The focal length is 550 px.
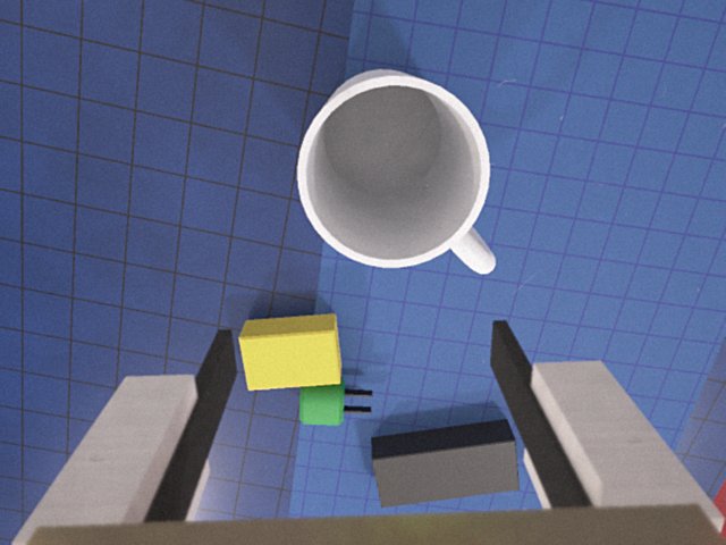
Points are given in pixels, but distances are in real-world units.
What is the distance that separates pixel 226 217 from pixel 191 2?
0.12 metres

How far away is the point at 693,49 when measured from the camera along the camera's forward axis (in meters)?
0.29

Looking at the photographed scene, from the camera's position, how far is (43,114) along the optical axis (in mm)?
305

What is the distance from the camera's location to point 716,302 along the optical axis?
0.35 m

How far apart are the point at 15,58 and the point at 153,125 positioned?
7.7cm

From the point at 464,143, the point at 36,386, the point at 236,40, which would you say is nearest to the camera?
the point at 464,143

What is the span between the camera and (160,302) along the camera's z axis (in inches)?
13.66

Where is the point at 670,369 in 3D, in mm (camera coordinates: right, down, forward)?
(204, 64, 366)

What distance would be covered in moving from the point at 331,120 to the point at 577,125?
0.451ft

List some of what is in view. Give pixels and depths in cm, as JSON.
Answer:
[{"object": "box", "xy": [445, 463], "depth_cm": 36.4}, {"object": "mug", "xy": [396, 173], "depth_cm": 31.4}, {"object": "charger", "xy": [329, 403], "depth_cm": 34.4}, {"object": "block", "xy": [290, 351], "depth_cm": 33.1}]

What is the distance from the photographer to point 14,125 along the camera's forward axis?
307 millimetres

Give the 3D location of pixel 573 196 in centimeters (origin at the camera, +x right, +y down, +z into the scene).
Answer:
(12.3, -4.4, 32.3)

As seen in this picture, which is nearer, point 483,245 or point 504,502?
point 483,245

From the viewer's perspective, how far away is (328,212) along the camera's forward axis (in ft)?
0.77

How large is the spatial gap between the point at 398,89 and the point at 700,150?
0.577ft

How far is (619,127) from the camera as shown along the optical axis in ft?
1.01

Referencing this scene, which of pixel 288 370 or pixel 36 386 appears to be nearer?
pixel 288 370

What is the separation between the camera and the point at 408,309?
0.35 m
